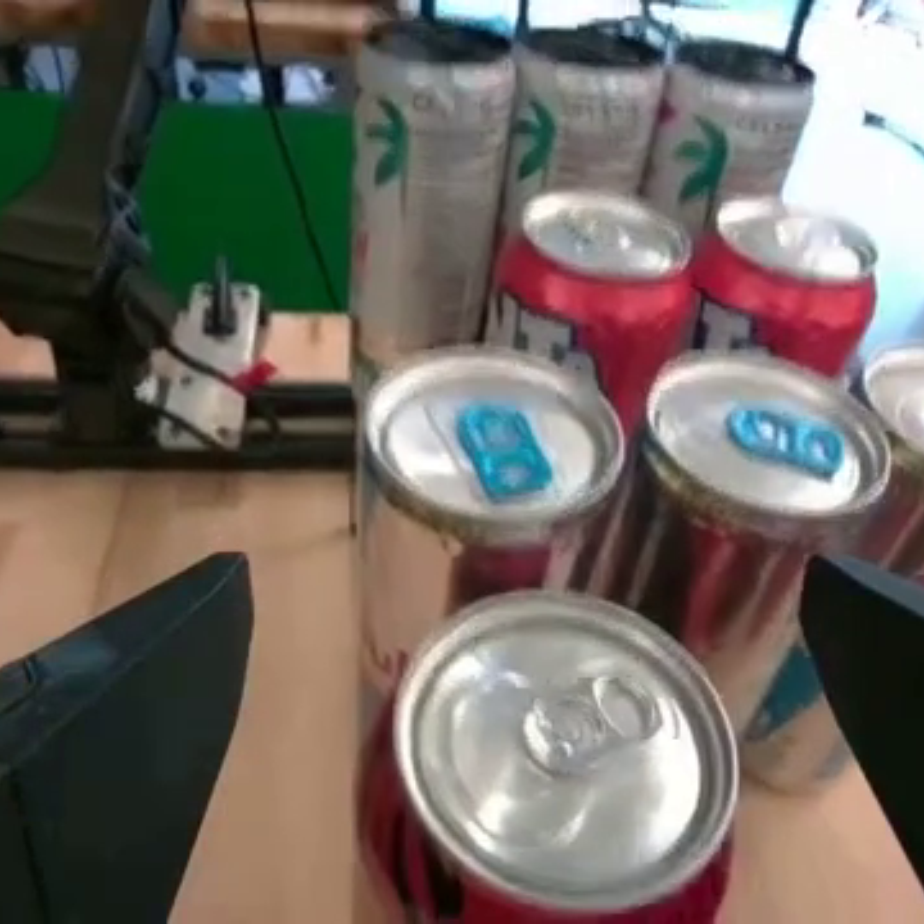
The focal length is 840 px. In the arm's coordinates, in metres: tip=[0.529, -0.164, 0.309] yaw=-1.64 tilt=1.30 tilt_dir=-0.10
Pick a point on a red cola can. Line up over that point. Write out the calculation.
Red cola can: at (591, 286)
Going straight down, the gripper lands at: (513, 740)
Offset right in the picture ≈ 0.028 m
Offset up in the picture ≈ 0.150 m
Picture right, in the arm's axes = (cos(yaw), sin(yaw)) = (cos(-1.64), sin(-1.64)) = (-0.069, -0.998)
Picture up, in the arm's axes = (-sin(yaw), cos(yaw)) = (0.998, -0.069)
Move = offset right · picture right + offset up · picture up = 0.028 · (-0.069, -0.998) + 0.150 · (0.998, -0.069) = (0.148, -0.038) m
Goal = tip + move = (0.529, -0.164) + (0.148, -0.038) = (0.677, -0.202) m
Length of the move = √(0.148² + (-0.038)²) = 0.153 m
Lined up to begin with (within 0.02 m)? 0.153 ≥ 0.02, so no
